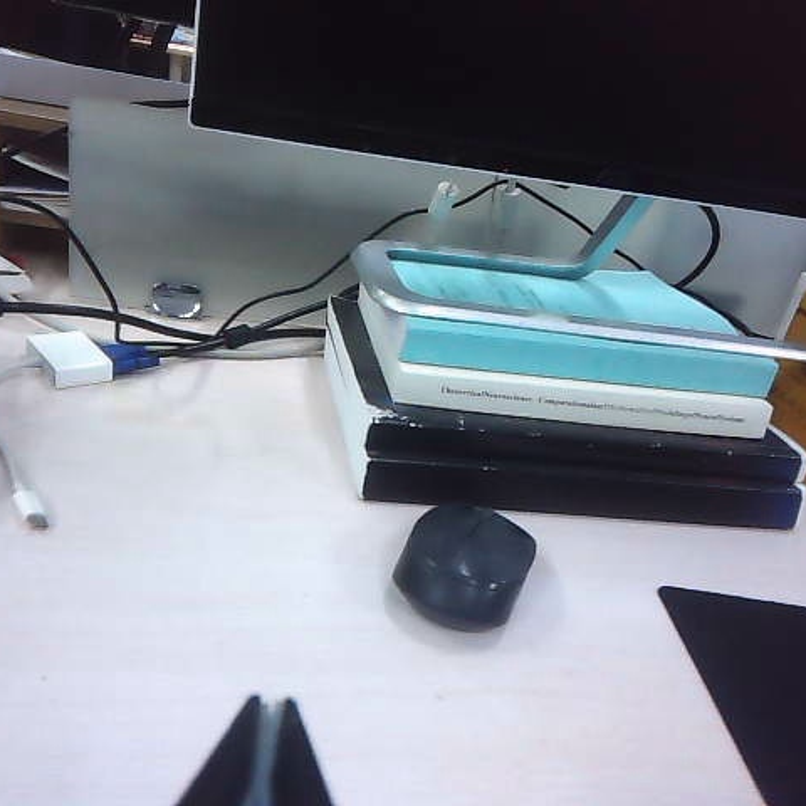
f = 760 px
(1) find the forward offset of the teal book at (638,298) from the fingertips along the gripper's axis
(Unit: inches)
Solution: Roughly 10.3 in.
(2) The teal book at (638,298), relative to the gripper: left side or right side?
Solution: Right.
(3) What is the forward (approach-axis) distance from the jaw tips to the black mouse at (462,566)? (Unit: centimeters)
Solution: Roughly 11.3 cm.
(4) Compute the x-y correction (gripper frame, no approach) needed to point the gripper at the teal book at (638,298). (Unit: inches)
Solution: Right: 5.5 in and down: 1.8 in.
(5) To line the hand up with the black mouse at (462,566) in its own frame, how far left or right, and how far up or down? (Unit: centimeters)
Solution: Right: 4.4 cm and down: 7.5 cm.
